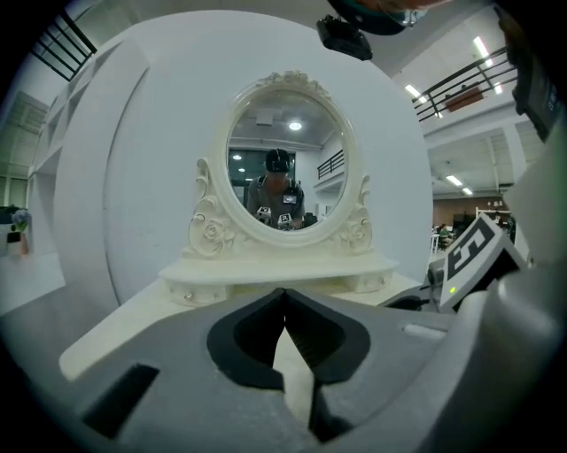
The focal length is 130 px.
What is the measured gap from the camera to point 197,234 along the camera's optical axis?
35.7 cm

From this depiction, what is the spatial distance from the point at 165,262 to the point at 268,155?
1.694 feet

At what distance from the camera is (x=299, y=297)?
0.087 meters

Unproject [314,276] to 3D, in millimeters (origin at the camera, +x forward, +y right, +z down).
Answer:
(327, 79, 136)

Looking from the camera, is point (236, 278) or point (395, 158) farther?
point (395, 158)

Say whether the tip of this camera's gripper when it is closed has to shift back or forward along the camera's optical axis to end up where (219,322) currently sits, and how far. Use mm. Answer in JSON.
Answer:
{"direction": "back", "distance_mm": 55}

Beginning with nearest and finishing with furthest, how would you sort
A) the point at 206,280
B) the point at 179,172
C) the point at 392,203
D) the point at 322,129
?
the point at 206,280, the point at 179,172, the point at 322,129, the point at 392,203

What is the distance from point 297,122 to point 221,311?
573 millimetres

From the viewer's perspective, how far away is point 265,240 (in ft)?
1.295

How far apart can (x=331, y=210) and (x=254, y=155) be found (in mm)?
330

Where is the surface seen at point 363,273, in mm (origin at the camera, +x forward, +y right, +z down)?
(341, 229, 144)

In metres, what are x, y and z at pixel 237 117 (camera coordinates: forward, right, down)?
(0.371, -0.159, -0.367)

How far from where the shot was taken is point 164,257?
14.10 inches

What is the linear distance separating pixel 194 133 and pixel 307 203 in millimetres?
459

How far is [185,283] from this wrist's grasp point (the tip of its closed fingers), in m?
0.295

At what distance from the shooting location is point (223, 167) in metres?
0.358

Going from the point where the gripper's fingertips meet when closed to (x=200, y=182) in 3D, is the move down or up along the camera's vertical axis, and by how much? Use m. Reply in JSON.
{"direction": "up", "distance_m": 0.177}

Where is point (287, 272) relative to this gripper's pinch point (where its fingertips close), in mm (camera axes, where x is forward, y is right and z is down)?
(233, 0, 74)

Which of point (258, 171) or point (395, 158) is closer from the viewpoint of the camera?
point (258, 171)

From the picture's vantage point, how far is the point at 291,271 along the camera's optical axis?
13.82 inches

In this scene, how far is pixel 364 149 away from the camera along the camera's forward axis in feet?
1.552

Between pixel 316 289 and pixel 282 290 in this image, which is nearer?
pixel 282 290

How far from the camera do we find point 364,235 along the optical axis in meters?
0.468

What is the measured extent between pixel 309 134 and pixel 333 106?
161mm

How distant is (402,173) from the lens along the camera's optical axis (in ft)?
1.767

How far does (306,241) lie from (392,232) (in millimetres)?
474

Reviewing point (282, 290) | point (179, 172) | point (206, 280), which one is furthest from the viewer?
point (179, 172)
